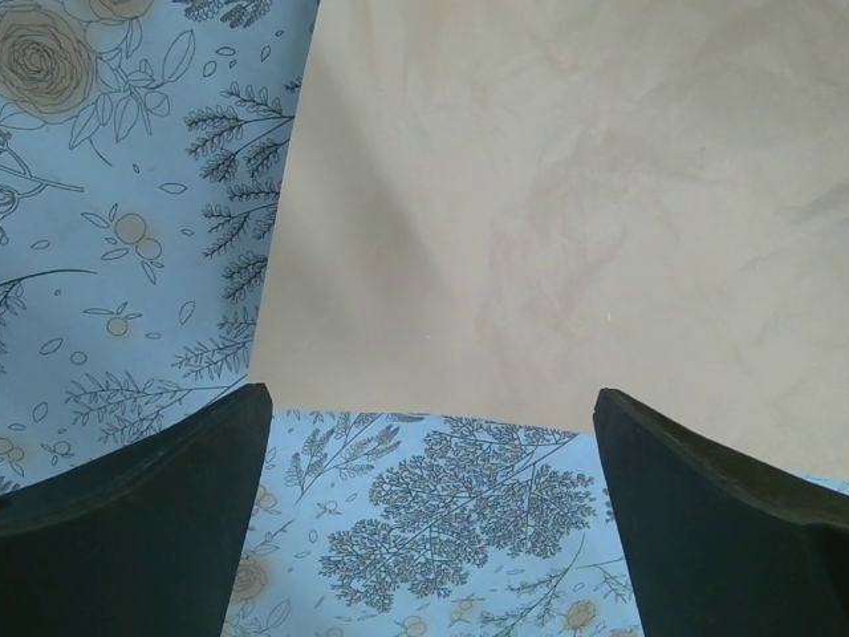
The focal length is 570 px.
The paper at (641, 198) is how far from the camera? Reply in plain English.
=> Estimated at 0.246 m.
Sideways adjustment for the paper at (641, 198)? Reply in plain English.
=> 0.088 m right or so.
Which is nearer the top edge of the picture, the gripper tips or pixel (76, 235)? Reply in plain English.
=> Pixel (76, 235) is closer to the top edge than the gripper tips.
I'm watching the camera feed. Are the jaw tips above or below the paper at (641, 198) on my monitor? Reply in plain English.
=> The jaw tips appear below the paper at (641, 198) in the picture.
